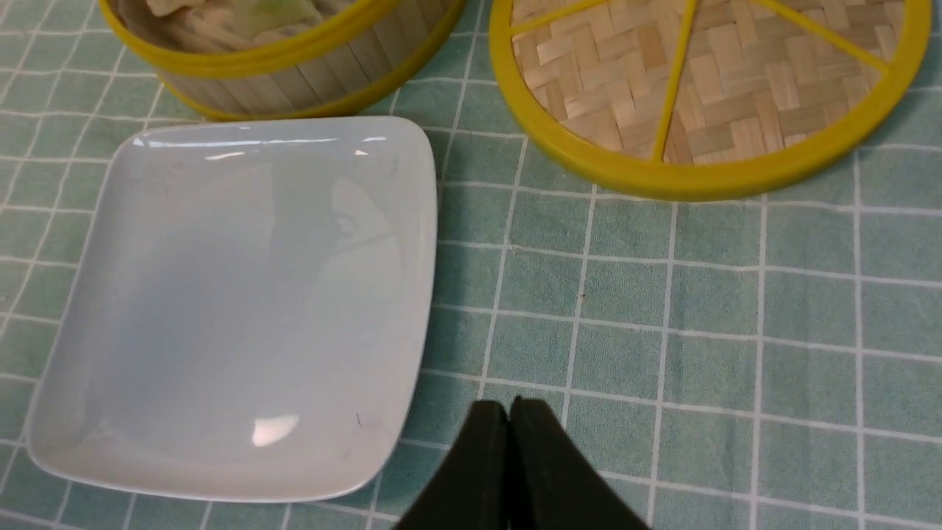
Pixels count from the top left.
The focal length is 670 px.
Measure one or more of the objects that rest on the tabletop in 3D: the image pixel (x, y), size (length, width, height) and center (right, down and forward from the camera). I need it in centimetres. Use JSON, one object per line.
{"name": "white square plate", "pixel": [245, 319], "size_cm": [23.7, 23.6, 2.0], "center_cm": [-14.0, 1.8, 41.5]}

